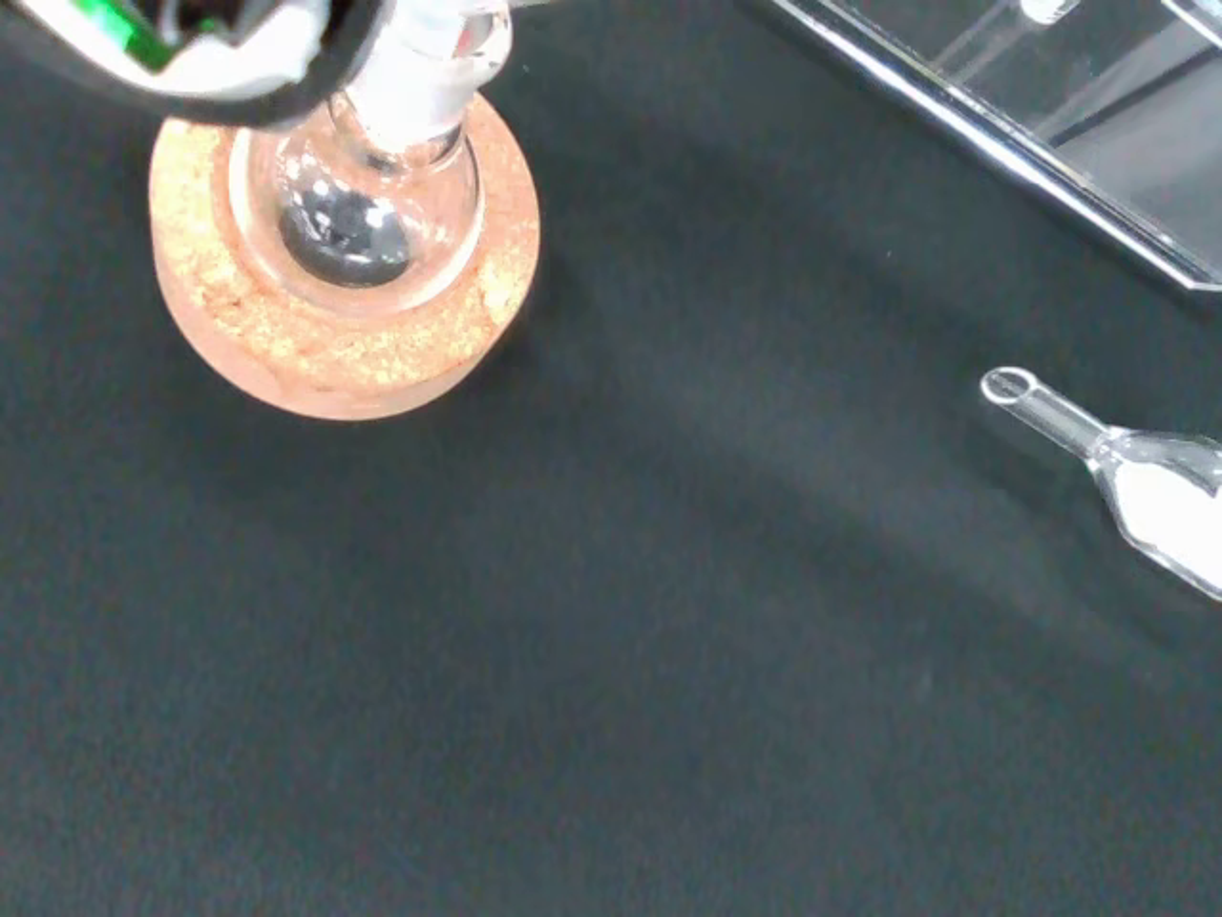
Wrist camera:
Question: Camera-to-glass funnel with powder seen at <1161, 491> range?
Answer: The glass funnel with powder seen at <1161, 491> has a depth from the camera of 32.6cm.

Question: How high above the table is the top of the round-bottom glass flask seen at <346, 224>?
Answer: Measured up from the table, the highest point of the round-bottom glass flask seen at <346, 224> is at 6.1cm.

